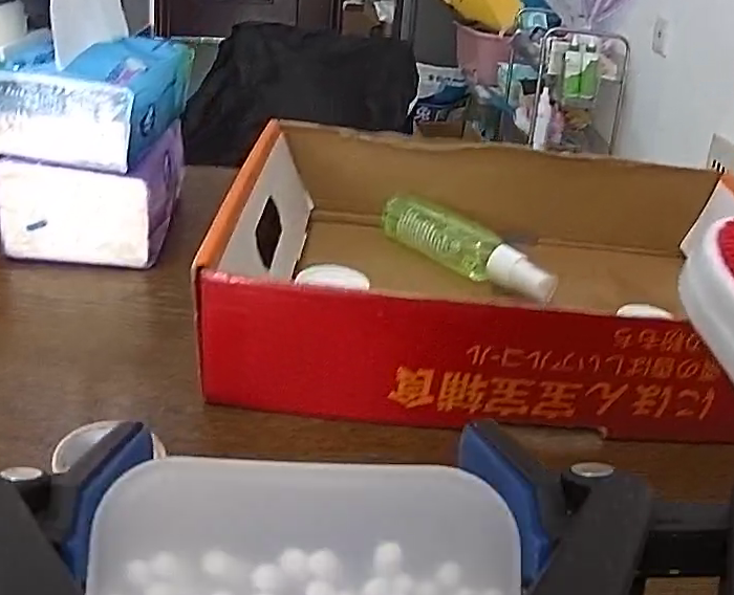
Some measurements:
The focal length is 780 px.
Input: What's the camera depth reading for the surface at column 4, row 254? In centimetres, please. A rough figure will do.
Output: 47 centimetres
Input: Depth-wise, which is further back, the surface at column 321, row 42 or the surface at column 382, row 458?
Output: The surface at column 321, row 42
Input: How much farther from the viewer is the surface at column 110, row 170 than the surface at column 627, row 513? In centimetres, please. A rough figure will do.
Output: 35 centimetres
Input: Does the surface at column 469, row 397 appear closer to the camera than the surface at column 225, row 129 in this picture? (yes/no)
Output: Yes
